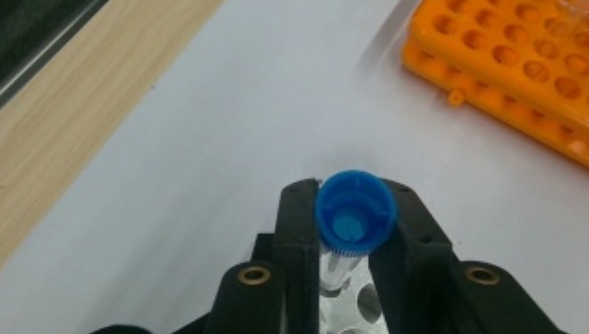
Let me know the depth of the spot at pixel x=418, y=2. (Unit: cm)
34 cm, roughly.
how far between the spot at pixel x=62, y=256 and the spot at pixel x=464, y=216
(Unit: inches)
roughly 10 in
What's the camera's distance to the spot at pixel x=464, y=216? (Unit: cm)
Somewhere near 27 cm.
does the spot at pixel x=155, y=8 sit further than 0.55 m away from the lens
No
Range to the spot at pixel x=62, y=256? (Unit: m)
Around 0.25 m.
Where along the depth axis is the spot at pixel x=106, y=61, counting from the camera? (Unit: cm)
Roughly 33 cm from the viewpoint.
